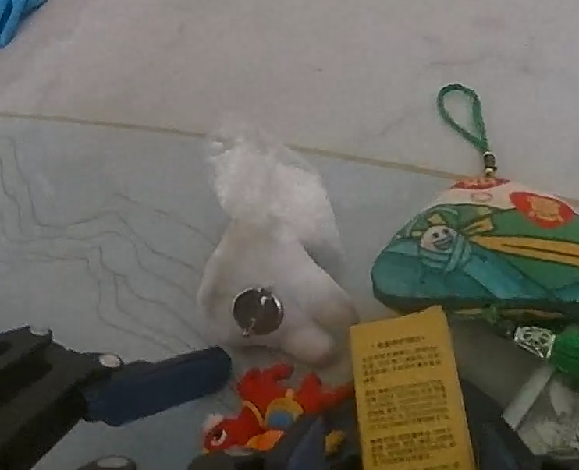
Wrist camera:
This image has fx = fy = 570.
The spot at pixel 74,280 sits 270 mm from the camera.
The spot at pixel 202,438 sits 200 mm from the camera.
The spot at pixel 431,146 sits 265 mm from the camera.
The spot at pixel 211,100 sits 332 mm from the camera.
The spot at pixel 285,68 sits 333 mm from the camera.
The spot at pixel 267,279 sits 198 mm from the camera.
